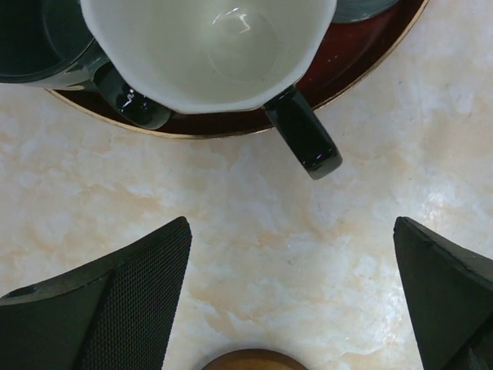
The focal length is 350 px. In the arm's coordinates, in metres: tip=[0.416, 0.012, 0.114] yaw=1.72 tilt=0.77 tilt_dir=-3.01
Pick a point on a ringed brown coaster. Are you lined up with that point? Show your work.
Ringed brown coaster: pixel (253, 358)
Where the gripper would land, going straight down: (289, 195)
Gap right in the image ≈ -0.026 m
Gap up in the image ≈ -0.118 m
Image right, in the arm's axes = (cos(yaw), sin(yaw)) = (cos(1.72), sin(1.72)) = (-0.149, 0.989)
Image up, in the arm's axes = (-sin(yaw), cos(yaw)) = (-0.989, -0.149)
Move = gap right × image right + gap up × image up = -0.026 × (-0.149, 0.989) + (-0.118) × (-0.989, -0.149) = (0.121, -0.008) m
Target = tip + move = (0.416, 0.012) + (0.121, -0.008) = (0.537, 0.004) m
Distance to move = √(0.121² + (-0.008)²) = 0.121 m
Lined up (within 0.02 m)? 0.121 ≥ 0.02, so no
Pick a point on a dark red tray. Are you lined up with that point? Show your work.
Dark red tray: pixel (358, 43)
Where the gripper would land, going straight down: (289, 195)
Gap right in the image ≈ 0.043 m
Gap up in the image ≈ 0.099 m
Image right, in the arm's axes = (cos(yaw), sin(yaw)) = (cos(1.72), sin(1.72)) = (-0.149, 0.989)
Image up, in the arm's axes = (-sin(yaw), cos(yaw)) = (-0.989, -0.149)
Move = gap right × image right + gap up × image up = 0.043 × (-0.149, 0.989) + 0.099 × (-0.989, -0.149) = (-0.104, 0.028) m
Target = tip + move = (0.416, 0.012) + (-0.104, 0.028) = (0.312, 0.040) m
Distance to move = √((-0.104)² + 0.028²) = 0.108 m
Lined up (within 0.02 m)? 0.108 ≥ 0.02, so no
